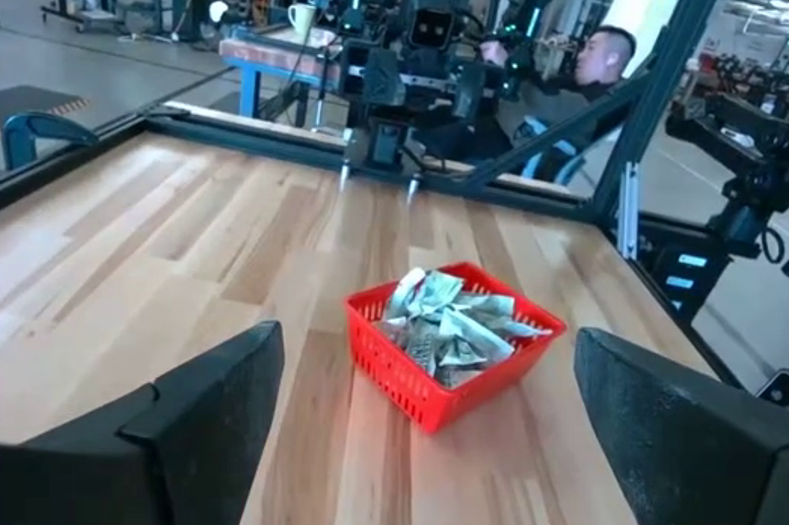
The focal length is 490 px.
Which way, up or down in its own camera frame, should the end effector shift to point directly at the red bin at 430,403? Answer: Move the hand down.
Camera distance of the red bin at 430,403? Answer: I'd estimate 31.8 cm.
